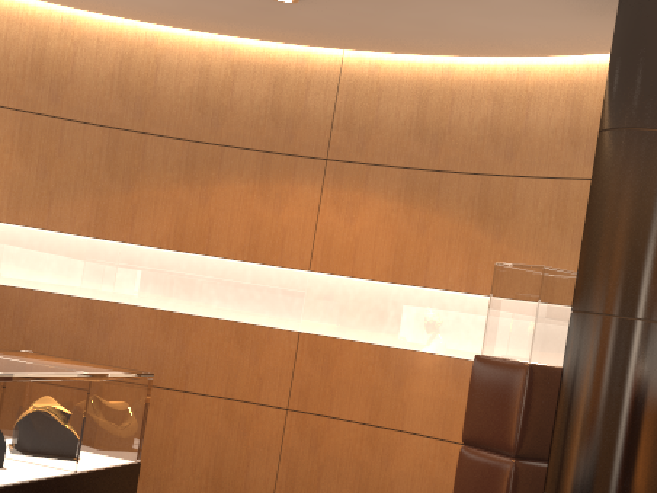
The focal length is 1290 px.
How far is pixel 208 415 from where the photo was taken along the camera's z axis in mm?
8530

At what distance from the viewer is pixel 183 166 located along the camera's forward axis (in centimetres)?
865

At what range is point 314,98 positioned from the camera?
858 centimetres

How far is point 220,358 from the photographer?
855 centimetres

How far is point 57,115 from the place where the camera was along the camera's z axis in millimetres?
8528

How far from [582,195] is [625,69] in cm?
179

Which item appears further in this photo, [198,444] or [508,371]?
[198,444]

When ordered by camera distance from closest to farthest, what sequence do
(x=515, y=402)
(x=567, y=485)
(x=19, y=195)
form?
1. (x=567, y=485)
2. (x=515, y=402)
3. (x=19, y=195)

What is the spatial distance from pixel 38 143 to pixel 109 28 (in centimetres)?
91

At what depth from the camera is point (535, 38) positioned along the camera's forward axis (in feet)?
24.2

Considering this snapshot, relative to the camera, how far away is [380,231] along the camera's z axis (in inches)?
329

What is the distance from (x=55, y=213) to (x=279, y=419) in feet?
6.61

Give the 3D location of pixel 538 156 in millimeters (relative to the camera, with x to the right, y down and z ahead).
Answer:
(1264, -541, 7821)

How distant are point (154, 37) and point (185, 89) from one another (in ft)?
1.33

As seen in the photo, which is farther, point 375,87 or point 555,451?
point 375,87

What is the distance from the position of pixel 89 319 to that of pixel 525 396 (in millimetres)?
3303

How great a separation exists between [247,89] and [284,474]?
101 inches

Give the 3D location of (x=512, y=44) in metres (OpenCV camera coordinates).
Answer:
(1.07, -1.18, 7.59)

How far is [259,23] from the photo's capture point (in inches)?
318

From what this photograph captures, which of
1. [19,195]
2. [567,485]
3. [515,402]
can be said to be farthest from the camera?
[19,195]

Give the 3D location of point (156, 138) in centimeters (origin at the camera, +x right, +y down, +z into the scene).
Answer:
(-116, -72, 864)

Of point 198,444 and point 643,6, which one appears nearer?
point 643,6

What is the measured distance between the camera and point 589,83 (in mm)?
7649
